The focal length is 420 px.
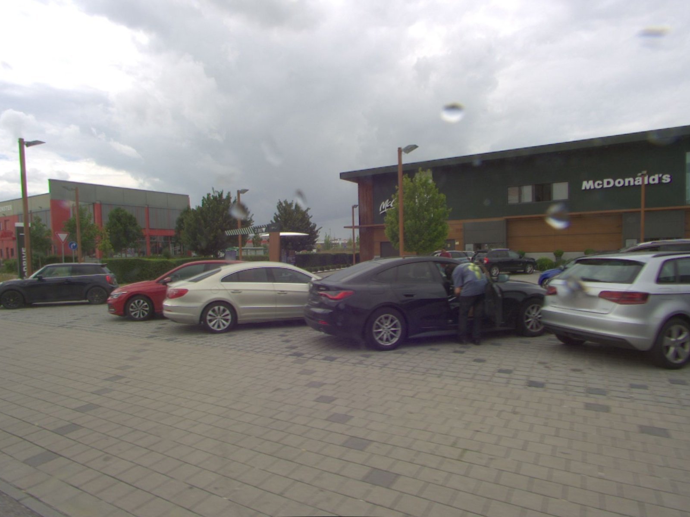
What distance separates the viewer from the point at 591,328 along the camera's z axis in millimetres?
5707

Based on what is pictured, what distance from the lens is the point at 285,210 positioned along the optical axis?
41125 millimetres

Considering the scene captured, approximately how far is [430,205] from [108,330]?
49.3 ft

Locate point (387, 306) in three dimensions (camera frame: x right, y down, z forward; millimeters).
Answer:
(684, 769, 6966)

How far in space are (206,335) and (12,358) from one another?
309 cm

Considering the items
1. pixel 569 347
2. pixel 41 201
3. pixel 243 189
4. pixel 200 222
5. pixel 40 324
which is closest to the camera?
pixel 569 347

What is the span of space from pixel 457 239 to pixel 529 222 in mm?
6138

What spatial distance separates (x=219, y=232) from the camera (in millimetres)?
31222

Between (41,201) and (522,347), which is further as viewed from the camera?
(41,201)

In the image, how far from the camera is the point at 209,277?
861 cm

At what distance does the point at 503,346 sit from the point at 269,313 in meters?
4.58

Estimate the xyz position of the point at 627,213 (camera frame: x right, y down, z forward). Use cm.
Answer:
(2147, -327, 3321)

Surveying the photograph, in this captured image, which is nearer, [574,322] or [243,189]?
[574,322]

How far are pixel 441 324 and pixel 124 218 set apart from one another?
192ft

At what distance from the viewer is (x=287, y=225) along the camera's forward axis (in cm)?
4065

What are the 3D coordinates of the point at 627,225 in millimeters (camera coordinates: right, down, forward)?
(20912, -2365, 32297)

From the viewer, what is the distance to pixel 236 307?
8.58 m

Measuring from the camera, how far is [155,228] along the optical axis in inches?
2769

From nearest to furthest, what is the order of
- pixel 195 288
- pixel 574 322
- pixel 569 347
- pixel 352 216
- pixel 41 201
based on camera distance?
pixel 574 322 < pixel 569 347 < pixel 195 288 < pixel 352 216 < pixel 41 201

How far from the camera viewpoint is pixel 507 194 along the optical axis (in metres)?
37.5

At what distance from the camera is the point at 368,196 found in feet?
143

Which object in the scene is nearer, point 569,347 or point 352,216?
point 569,347

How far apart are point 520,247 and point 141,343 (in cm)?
3492
